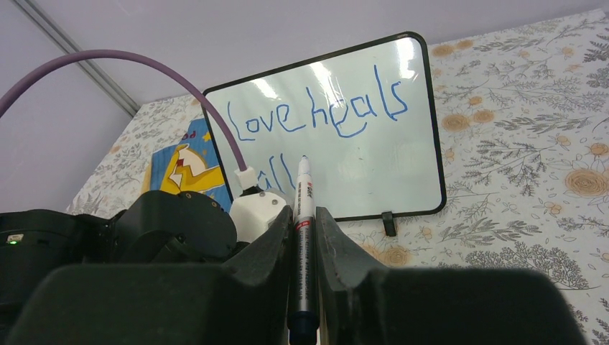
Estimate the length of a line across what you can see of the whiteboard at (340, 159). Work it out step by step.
Physical size ~ 20.8 cm
Endpoints: (312, 59), (357, 218)
Apparent size = sqrt((357 - 312)**2 + (218 - 59)**2) = 165 px
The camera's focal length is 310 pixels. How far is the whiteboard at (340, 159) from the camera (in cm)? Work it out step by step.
Distance = focal length * physical size / apparent size = 310 * 20.8 / 165 = 39.1 cm
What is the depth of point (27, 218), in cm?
20.1
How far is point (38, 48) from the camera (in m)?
0.747
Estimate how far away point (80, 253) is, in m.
0.211
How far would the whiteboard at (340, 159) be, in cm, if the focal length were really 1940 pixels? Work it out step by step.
Distance = focal length * physical size / apparent size = 1940 * 20.8 / 165 = 244.6 cm
